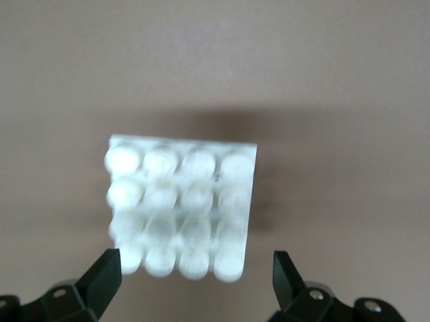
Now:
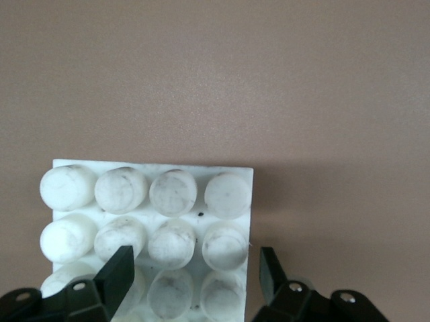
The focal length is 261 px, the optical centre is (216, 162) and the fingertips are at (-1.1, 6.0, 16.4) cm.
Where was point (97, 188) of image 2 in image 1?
[145, 162]
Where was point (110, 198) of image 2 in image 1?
[155, 170]
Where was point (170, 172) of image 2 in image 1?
[196, 152]
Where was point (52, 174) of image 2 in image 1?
[113, 150]
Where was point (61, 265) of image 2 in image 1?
[122, 213]
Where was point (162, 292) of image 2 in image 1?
[191, 233]
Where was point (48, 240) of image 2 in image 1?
[112, 196]
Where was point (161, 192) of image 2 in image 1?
[190, 166]
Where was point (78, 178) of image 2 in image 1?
[131, 154]
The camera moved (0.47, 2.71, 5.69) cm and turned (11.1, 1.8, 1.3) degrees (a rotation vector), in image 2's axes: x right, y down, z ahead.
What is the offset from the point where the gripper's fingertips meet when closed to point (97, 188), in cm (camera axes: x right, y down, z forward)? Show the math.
Match in image 1: (145, 162)
Lens distortion: small
With the camera's turn undone = (145, 162) rotated by (-11.1, -1.8, -1.3) degrees = (135, 215)
Shift in x = 135 - 97 = 38 px
Pixels from centre = 135 - 216 = -81 px
Depth = (focal length * move right - pixels from centre * move ahead) / shift = (261 * 0.47 - (-81) * 5.69) / 38 = (122.67 - (-460.89)) / 38 = 583.56 / 38 = 15.4 cm
Right of the camera = (x - centre x) * depth / focal length = (97 - 216) * 15.4 / 261 = -7.0 cm
Down from the camera = (y - centre y) * depth / focal length = (188 - 162) * 15.4 / 261 = 1.5 cm
Offset = (right, down, depth) - fingertips = (-7.0, 1.5, 15.4) - (-1.1, 6.0, 16.4) = (-5.9, -4.5, -1.0) cm
Between the fingers? no
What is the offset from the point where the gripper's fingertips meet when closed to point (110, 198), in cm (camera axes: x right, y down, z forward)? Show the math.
Match in image 1: (155, 170)
Lens distortion: small
With the camera's turn undone = (155, 170) rotated by (-11.1, -1.8, -1.3) degrees = (145, 223)
Shift in x = 145 - 110 = 35 px
Pixels from centre = 145 - 216 = -71 px
Depth = (focal length * move right - pixels from centre * move ahead) / shift = (261 * 0.47 - (-71) * 5.69) / 35 = (122.67 - (-403.99)) / 35 = 526.66 / 35 = 15.0 cm
Right of the camera = (x - centre x) * depth / focal length = (110 - 216) * 15.0 / 261 = -6.1 cm
Down from the camera = (y - centre y) * depth / focal length = (198 - 162) * 15.0 / 261 = 2.1 cm
Offset = (right, down, depth) - fingertips = (-6.1, 2.1, 15.0) - (-1.1, 6.0, 16.4) = (-5.0, -3.9, -1.4) cm
Between the fingers? no
